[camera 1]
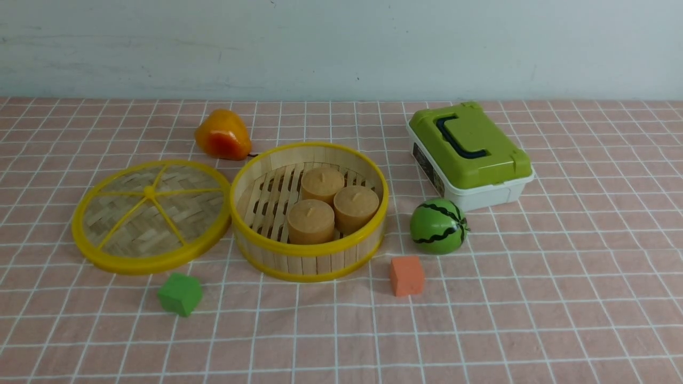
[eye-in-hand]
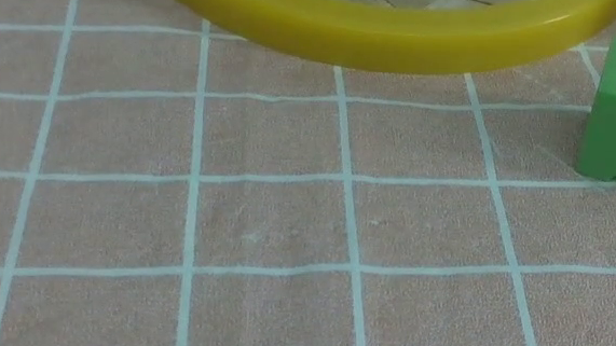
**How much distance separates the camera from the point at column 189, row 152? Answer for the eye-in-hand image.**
The depth is 31.0 cm.

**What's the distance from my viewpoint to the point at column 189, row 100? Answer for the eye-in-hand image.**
Estimated at 33.0 cm.

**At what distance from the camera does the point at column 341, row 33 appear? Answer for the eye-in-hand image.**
About 34.4 cm from the camera.

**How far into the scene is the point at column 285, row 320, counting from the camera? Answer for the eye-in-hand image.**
26.0 cm or so.

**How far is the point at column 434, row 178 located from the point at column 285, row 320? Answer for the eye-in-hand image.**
I'd say 7.7 cm.

